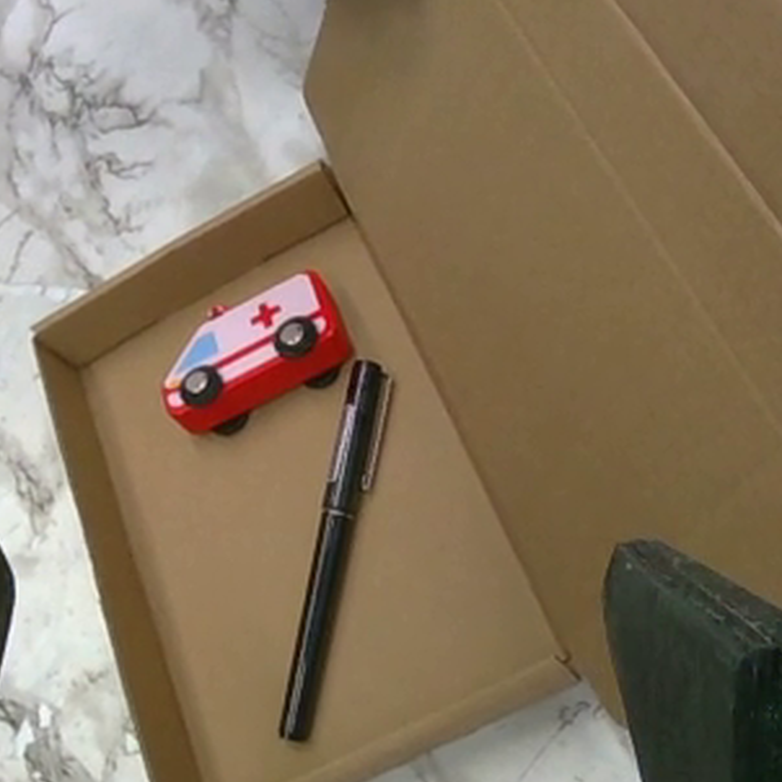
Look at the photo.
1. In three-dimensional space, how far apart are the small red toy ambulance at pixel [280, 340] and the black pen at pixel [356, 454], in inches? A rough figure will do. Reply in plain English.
Straight-line distance, the small red toy ambulance at pixel [280, 340] to the black pen at pixel [356, 454]: 2 inches.
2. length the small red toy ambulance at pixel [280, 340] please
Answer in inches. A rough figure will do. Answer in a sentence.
Based on the photo, the length of the small red toy ambulance at pixel [280, 340] is estimated at 3 inches.
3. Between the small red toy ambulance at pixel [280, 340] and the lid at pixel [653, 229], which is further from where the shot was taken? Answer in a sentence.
Between the lid at pixel [653, 229] and the small red toy ambulance at pixel [280, 340], the one lying at greater depth is the small red toy ambulance.
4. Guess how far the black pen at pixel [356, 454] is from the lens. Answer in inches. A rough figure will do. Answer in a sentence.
In camera coordinates, the black pen at pixel [356, 454] has a depth of 14 inches.
